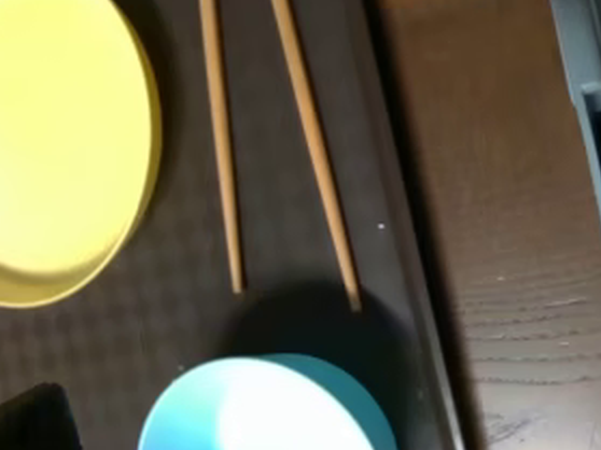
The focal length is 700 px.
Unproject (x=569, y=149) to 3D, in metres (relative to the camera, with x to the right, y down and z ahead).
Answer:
(0.110, -0.031, 0.272)

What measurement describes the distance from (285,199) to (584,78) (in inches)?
6.97

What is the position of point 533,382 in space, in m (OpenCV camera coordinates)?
(0.099, 0.067, 0.290)

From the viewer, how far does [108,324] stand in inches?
15.25

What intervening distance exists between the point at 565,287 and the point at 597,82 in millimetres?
125

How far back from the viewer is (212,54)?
0.337m

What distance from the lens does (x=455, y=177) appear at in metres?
0.296

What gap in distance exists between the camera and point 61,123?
38.4 centimetres

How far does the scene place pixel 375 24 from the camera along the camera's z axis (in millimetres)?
305

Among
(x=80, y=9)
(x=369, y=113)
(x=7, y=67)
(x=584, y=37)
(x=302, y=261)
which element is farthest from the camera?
(x=7, y=67)

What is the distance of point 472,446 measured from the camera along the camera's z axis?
0.305 meters

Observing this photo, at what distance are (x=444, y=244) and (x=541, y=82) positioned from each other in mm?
81

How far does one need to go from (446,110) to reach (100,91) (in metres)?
0.181

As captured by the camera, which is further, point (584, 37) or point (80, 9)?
point (80, 9)

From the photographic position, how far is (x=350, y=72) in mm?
310

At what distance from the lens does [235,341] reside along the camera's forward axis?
1.158 feet

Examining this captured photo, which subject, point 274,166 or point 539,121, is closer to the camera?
point 539,121

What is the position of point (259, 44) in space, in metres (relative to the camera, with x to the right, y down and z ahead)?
(-0.018, -0.085, 0.329)

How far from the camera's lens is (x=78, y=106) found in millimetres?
378

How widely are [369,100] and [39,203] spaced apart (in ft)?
0.641

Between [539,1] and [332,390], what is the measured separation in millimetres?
183

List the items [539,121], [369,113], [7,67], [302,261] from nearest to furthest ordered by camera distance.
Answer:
[539,121] < [369,113] < [302,261] < [7,67]

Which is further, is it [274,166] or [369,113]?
[274,166]
